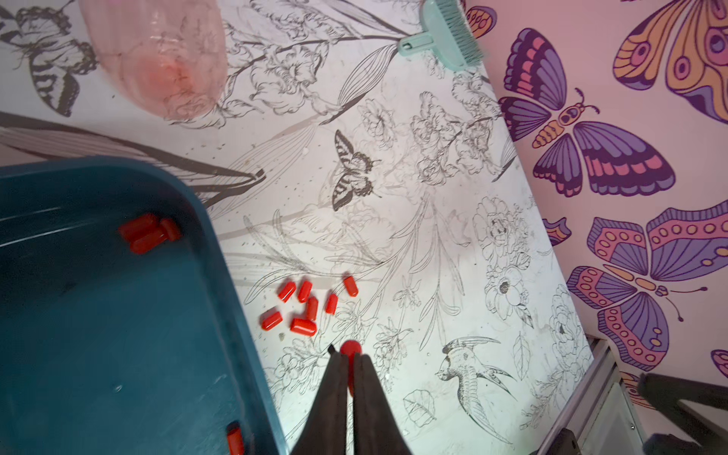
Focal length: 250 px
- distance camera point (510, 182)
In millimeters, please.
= 441
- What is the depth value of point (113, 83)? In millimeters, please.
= 202
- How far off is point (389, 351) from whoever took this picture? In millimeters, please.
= 275
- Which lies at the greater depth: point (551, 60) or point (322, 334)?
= point (551, 60)
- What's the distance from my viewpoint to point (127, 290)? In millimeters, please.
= 183
